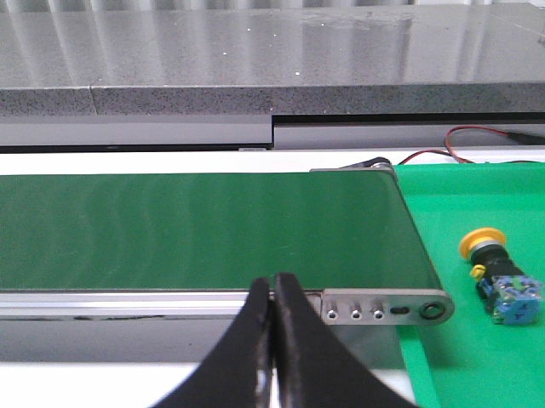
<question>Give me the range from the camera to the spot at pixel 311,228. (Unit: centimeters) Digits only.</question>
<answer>31.8</answer>
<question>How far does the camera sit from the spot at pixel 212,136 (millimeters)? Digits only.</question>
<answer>579</answer>
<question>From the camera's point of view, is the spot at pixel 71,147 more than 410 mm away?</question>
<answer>yes</answer>
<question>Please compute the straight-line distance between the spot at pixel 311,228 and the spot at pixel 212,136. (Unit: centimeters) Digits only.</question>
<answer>30.2</answer>
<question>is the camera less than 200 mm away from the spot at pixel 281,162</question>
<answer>no</answer>
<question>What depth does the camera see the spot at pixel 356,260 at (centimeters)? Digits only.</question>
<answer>28.6</answer>
